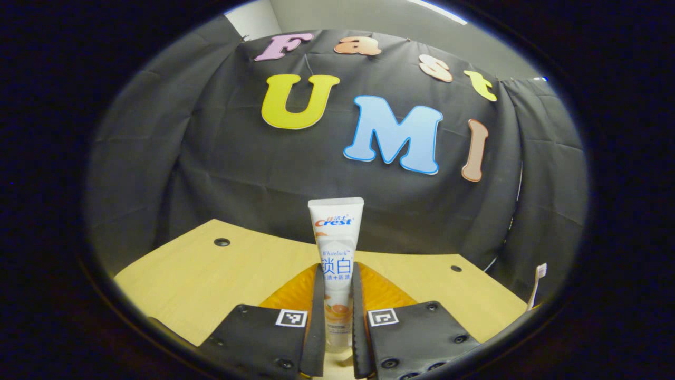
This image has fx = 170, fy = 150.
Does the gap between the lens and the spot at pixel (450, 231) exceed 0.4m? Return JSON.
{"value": true}

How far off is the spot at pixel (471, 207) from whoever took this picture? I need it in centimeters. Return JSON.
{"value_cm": 64.2}

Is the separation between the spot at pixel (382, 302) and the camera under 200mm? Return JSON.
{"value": true}

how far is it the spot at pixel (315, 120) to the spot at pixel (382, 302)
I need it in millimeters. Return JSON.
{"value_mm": 684}

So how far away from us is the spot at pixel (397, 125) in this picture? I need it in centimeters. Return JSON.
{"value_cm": 61.1}

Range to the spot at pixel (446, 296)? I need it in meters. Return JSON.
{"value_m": 0.346}

